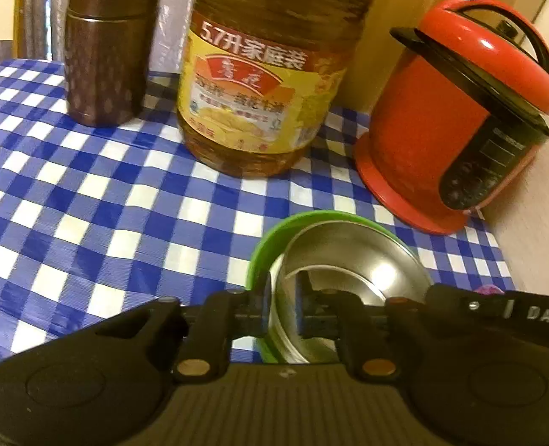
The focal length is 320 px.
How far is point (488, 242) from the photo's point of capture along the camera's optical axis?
41.5 centimetres

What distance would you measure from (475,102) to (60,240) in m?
0.408

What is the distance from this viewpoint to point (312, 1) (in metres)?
0.201

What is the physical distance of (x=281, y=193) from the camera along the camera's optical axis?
1.152 ft

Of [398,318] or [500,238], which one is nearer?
[398,318]

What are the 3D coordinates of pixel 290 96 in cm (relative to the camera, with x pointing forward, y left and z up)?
(26.4, -1.3, 11.1)

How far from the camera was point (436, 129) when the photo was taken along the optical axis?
0.946 feet

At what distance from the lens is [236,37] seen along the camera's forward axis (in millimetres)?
221

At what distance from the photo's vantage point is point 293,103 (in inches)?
10.73

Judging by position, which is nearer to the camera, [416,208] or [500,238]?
[416,208]

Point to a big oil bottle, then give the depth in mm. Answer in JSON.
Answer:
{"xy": [269, 72], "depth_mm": 242}

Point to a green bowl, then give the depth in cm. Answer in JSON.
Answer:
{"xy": [261, 254], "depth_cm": 20.2}

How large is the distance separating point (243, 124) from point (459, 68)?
0.224 meters

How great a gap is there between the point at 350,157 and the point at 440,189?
15.0 cm

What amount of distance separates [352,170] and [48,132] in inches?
15.76

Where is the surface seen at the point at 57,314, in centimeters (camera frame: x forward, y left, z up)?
(20.1, 17.2, -7.6)

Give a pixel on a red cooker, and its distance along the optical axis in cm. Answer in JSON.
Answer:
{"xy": [443, 123], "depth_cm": 27.8}

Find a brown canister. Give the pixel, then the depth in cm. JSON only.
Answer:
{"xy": [108, 46], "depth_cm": 26.4}

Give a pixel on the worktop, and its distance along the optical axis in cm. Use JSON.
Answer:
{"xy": [83, 207], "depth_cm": 26.4}

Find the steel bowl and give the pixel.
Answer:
[358,267]

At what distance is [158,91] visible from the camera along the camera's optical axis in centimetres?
40.3

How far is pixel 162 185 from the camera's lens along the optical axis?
0.310 metres

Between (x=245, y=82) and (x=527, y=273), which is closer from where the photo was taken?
(x=245, y=82)
